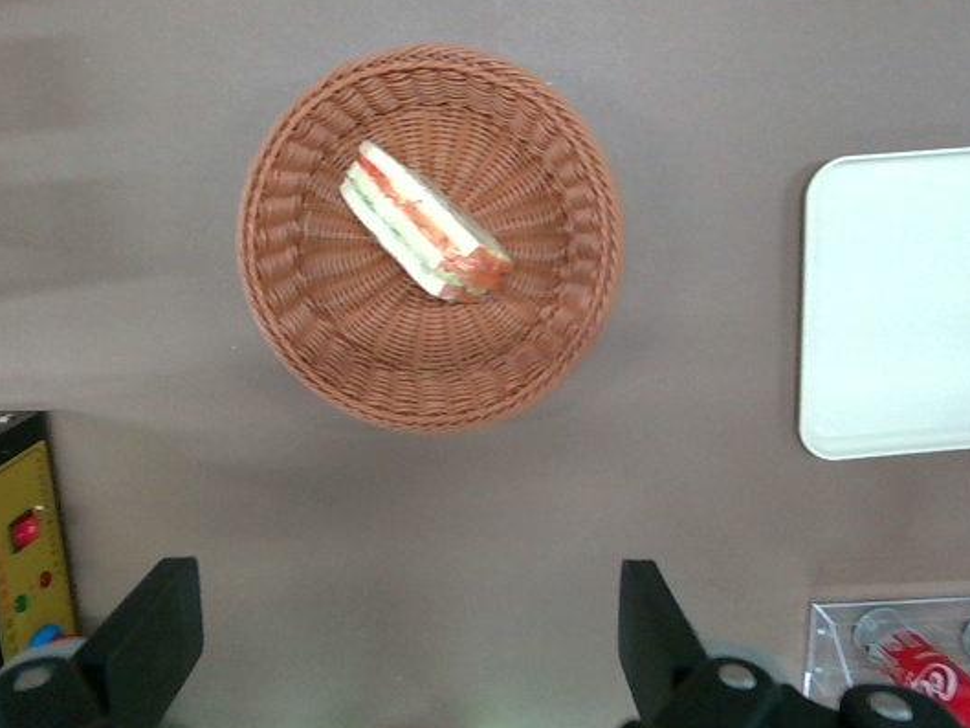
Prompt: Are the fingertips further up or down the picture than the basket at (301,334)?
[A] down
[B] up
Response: A

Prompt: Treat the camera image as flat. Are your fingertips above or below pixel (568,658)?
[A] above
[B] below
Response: A

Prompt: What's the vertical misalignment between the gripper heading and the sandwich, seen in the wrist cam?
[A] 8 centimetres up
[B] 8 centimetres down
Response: A

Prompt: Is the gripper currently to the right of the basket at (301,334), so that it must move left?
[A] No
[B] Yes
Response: B

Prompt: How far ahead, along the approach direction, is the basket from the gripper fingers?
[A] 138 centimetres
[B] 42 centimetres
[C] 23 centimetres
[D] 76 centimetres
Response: B

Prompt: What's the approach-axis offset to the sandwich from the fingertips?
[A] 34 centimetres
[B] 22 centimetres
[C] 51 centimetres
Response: A

